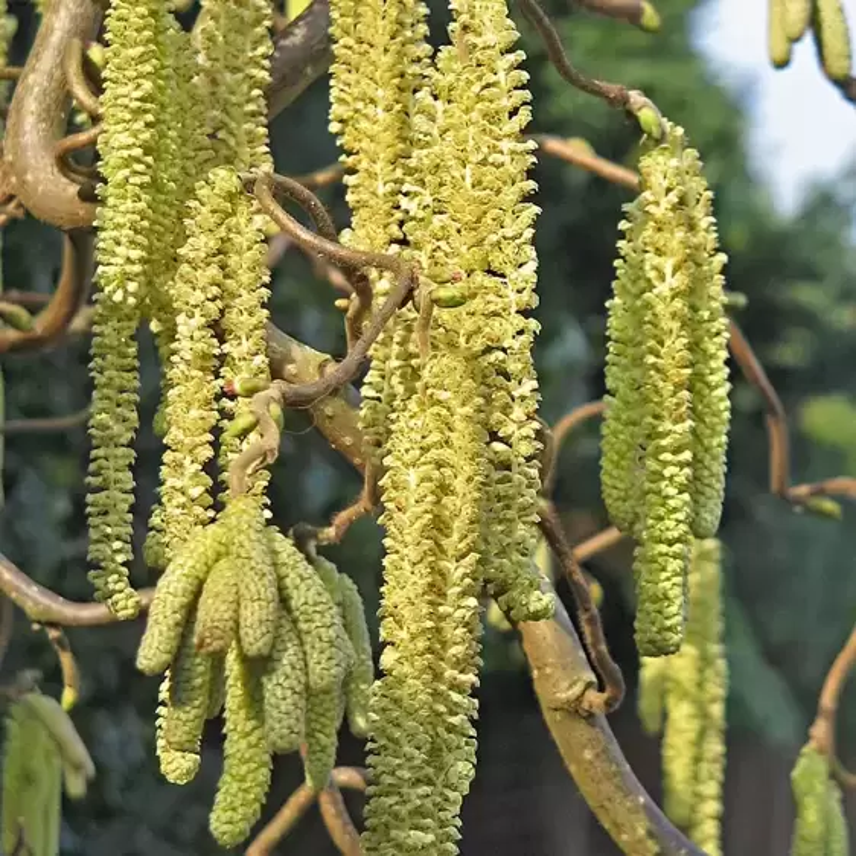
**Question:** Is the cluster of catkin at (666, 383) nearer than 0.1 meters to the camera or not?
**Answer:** no

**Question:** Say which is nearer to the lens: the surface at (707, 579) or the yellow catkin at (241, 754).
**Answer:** yellow catkin at (241, 754)

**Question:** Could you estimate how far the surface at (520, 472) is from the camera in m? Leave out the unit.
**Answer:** 0.233

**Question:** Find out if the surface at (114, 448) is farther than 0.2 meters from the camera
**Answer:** yes

